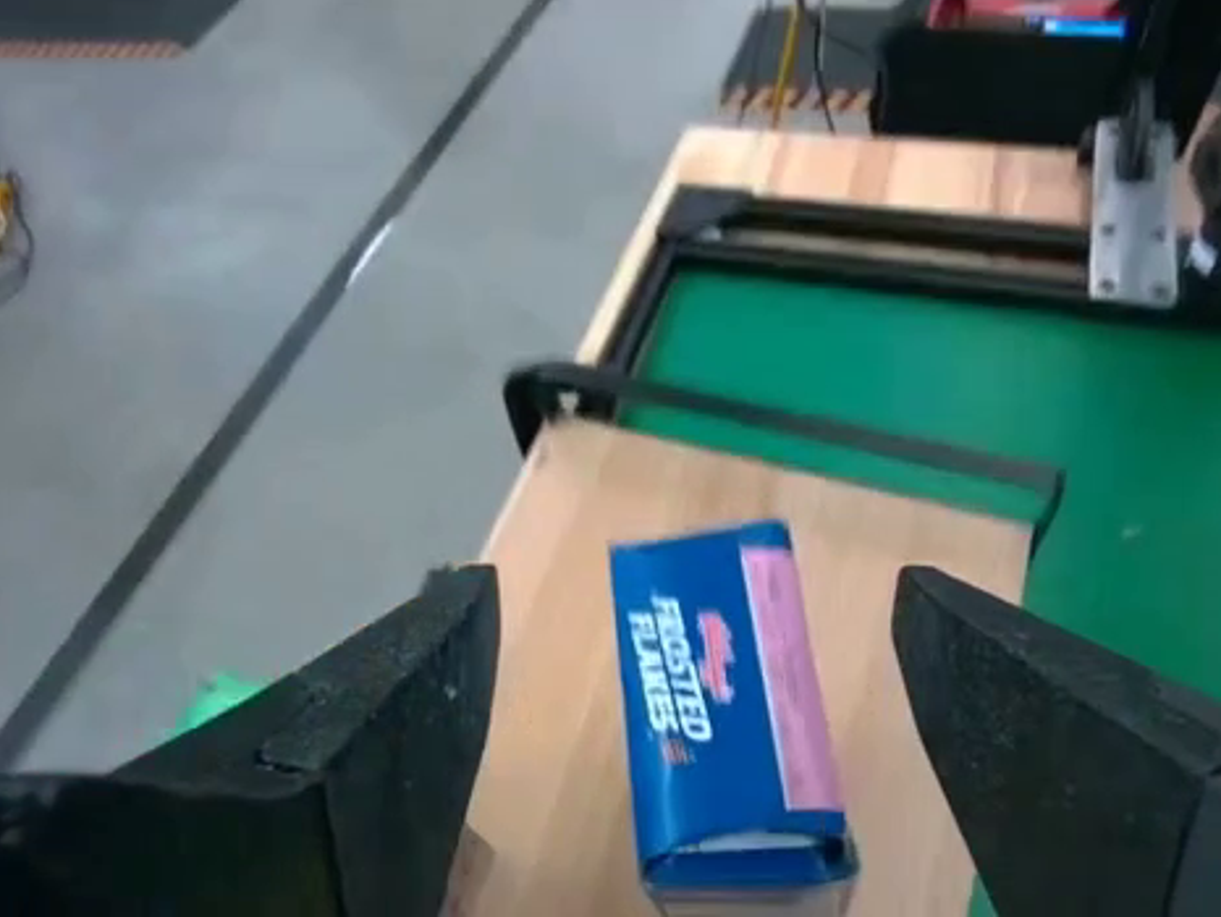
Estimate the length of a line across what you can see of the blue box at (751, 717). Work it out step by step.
Actual size ≈ 3.9 cm
Edge pixels: (628, 737), (822, 706)
Size in the image = √((822 - 628)² + (737 - 706)²) = 196 px
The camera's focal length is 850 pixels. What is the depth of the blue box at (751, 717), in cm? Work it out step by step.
Distance = focal length × actual size / size in the image = 850 × 3.9 / 196 = 16.9 cm
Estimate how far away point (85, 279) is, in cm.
212.5
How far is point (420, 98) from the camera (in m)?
2.40
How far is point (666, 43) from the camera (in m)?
2.37
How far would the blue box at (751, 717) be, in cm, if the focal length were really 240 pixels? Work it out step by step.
Distance = focal length × actual size / size in the image = 240 × 3.9 / 196 = 4.8 cm
